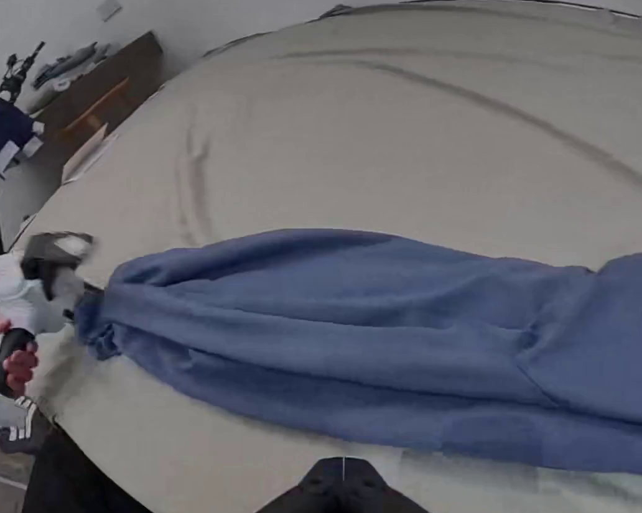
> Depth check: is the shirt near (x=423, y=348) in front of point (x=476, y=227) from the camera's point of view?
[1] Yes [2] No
[1] Yes
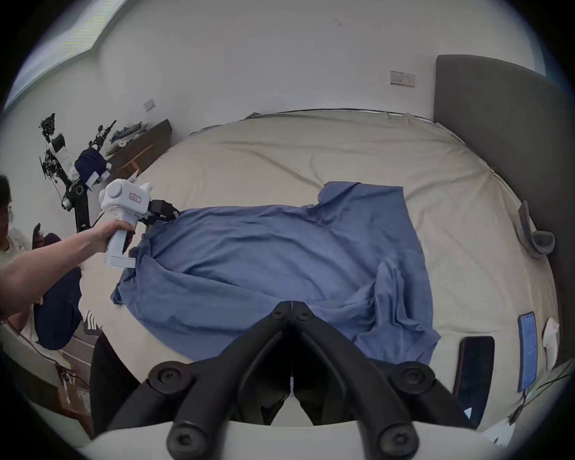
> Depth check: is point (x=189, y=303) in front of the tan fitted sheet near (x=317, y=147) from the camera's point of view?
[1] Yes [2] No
[1] Yes
